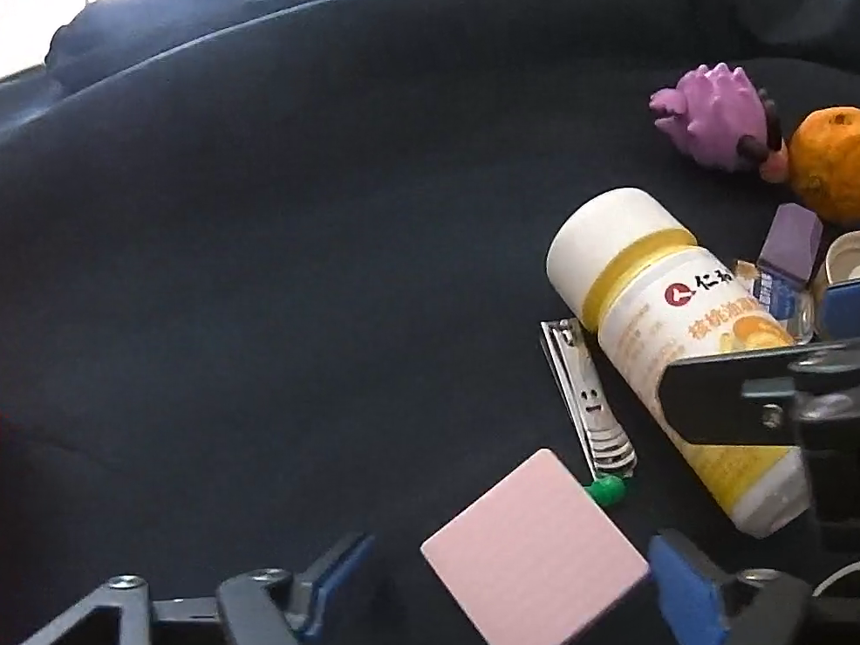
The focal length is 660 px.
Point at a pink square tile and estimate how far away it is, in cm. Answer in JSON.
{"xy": [533, 561], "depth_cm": 15.2}
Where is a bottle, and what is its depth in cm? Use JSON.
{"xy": [631, 270], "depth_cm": 18.3}
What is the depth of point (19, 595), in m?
0.144
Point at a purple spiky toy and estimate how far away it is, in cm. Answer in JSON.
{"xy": [718, 120], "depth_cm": 25.5}
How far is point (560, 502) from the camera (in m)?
0.158
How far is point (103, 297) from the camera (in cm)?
20.8
